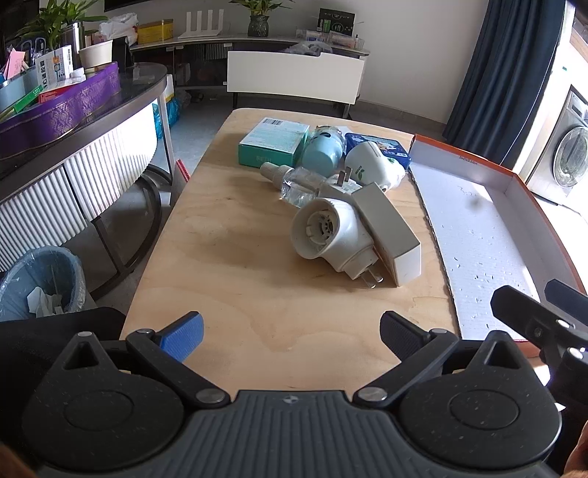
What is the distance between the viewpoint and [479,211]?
329mm

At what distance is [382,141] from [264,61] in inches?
36.11

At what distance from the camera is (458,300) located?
0.226m

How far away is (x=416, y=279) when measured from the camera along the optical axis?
0.240m

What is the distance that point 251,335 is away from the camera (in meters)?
0.191

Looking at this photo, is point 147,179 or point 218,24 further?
point 218,24

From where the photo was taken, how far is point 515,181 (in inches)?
14.00

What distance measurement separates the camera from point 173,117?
3.741ft

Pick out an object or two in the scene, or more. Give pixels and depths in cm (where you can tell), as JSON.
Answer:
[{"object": "white plug-in vaporizer", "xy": [331, 235], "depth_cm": 20.8}, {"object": "blue tin", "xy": [382, 145]}, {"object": "wooden table", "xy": [235, 265], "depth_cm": 23.0}, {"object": "purple box", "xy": [63, 107]}, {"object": "washing machine", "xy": [566, 147]}, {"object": "clear refill bottle", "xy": [294, 180]}]

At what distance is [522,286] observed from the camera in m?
0.246

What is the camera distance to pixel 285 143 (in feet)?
1.043

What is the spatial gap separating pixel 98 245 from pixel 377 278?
2.552 ft

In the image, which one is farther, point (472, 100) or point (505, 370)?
point (472, 100)

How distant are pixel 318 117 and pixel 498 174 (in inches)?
13.52

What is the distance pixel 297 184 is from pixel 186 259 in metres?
0.132

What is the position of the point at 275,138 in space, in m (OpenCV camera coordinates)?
(-0.023, -0.143, 0.324)

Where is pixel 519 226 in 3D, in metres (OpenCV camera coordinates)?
(0.362, -0.041, 0.328)

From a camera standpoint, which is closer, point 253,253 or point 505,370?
point 505,370
